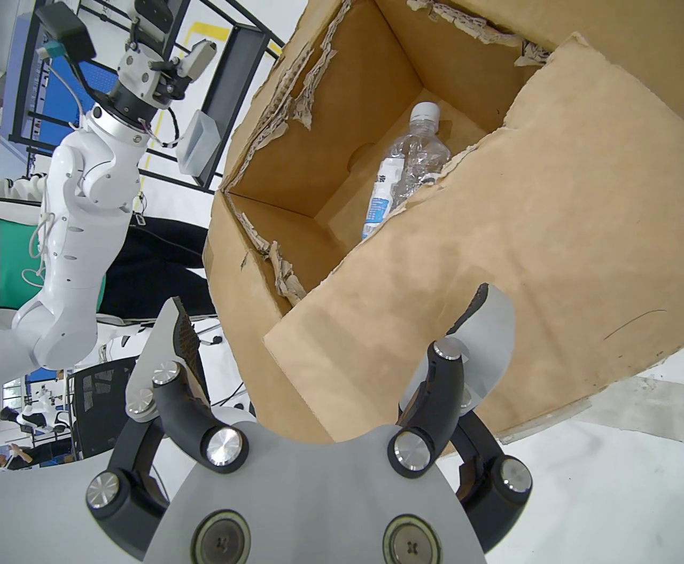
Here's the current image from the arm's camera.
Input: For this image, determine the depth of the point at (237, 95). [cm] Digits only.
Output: 110.7
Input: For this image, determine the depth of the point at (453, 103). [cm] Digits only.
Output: 26.5
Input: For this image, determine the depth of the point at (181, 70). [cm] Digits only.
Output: 29.3
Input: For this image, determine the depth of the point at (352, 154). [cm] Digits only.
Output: 33.4
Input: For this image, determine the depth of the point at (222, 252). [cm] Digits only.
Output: 28.8
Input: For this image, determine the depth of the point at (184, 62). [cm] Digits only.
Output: 29.0
